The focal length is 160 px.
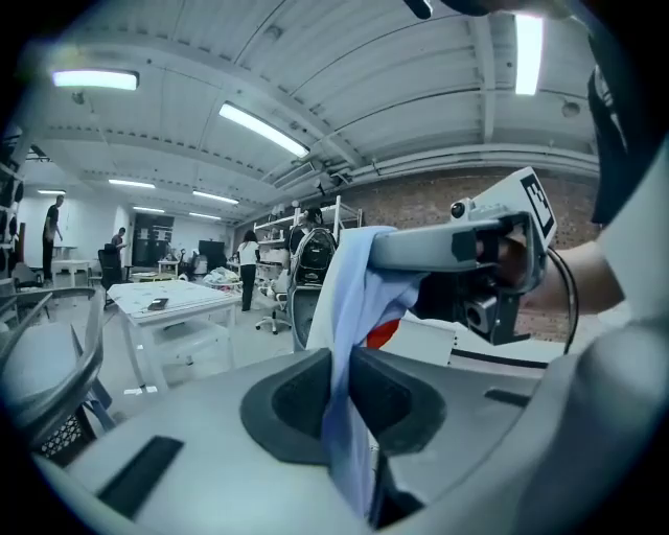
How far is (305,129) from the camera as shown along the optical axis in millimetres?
1805

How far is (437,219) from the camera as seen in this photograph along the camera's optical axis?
1929mm

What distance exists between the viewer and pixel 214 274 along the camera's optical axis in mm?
1846

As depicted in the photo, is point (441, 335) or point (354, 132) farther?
point (354, 132)

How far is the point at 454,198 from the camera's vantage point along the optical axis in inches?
69.70

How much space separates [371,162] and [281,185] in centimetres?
191.1

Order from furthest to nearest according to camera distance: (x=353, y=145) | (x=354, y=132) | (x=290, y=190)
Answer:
(x=290, y=190) → (x=353, y=145) → (x=354, y=132)

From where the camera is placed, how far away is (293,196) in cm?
374.5

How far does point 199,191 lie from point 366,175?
3991mm

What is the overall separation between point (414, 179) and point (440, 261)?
106.90 inches

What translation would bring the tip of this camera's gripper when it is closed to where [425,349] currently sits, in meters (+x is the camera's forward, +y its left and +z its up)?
(0.729, -0.539, -0.448)

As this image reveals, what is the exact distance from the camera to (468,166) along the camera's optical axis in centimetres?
157.4

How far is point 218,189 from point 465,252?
5411 mm

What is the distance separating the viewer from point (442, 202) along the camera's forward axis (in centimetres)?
187.4

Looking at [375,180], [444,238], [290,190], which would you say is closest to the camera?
[444,238]

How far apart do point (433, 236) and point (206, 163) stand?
3812mm

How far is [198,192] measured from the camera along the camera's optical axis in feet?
9.657

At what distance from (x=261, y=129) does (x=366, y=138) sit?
147.1cm

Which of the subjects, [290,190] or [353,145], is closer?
[353,145]

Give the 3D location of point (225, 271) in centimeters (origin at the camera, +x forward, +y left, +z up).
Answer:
(197.4, 160.3, -3.5)

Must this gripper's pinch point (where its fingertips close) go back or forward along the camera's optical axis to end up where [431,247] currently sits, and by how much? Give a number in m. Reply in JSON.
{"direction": "back", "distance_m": 0.022}

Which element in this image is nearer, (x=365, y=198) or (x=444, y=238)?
(x=444, y=238)

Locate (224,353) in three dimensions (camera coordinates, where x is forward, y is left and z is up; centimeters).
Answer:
(136.4, 122.3, -92.0)

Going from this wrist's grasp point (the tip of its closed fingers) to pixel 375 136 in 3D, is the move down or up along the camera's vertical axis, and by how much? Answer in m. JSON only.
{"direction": "up", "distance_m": 2.002}

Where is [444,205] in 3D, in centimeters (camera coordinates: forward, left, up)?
(185.7, -148.9, 88.4)

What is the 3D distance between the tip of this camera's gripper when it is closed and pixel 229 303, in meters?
0.947

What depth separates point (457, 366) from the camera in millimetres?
1431
